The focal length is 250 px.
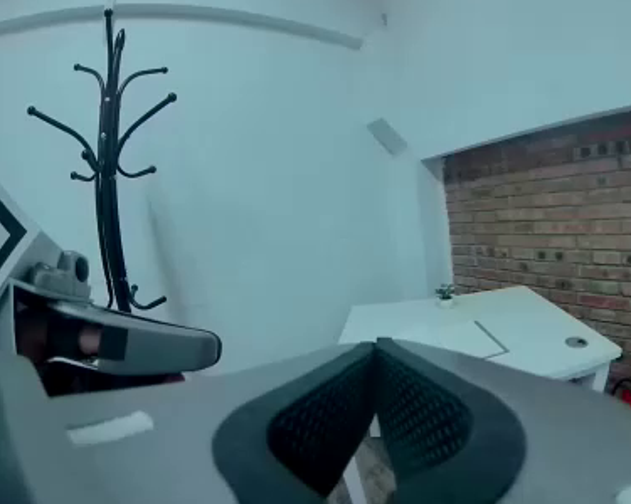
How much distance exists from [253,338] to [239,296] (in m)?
0.190

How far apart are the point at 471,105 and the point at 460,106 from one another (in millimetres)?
60

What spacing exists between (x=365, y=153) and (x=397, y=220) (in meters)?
0.409

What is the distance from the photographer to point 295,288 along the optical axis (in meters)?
1.144

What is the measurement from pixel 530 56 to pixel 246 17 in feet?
4.046

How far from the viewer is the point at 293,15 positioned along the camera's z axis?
3.084ft

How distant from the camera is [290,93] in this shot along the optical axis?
3.471ft

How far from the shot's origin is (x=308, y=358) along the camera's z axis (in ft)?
0.337

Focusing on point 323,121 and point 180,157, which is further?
point 323,121

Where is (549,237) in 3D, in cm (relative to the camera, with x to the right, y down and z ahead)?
(95.0, -2.6, 77.1)

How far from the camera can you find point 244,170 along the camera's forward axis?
1.026 m

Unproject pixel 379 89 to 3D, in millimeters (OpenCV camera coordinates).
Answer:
(315, -866, 1151)

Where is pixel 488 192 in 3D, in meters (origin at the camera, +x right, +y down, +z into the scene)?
(0.817, -0.269, 0.998)

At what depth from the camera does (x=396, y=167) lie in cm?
128.6

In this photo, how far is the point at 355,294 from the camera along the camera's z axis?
1257mm

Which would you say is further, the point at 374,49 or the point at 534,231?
the point at 374,49

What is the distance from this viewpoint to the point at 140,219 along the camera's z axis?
90.0 centimetres

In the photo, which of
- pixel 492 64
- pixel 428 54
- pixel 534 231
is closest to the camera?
pixel 492 64

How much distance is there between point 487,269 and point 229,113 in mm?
1410

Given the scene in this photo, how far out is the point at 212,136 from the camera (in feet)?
3.164

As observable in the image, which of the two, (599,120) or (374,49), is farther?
(374,49)

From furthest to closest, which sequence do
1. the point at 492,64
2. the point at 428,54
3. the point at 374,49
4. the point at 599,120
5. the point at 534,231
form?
the point at 374,49
the point at 428,54
the point at 534,231
the point at 492,64
the point at 599,120

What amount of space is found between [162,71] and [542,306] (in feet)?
4.903
